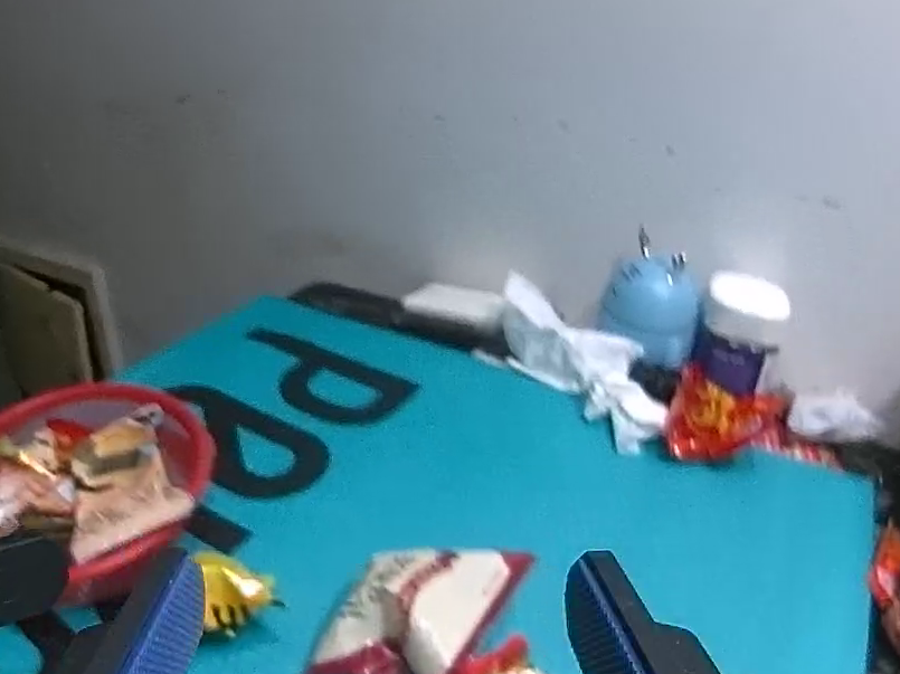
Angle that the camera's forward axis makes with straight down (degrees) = 61 degrees
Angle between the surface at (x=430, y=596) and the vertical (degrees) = 75 degrees
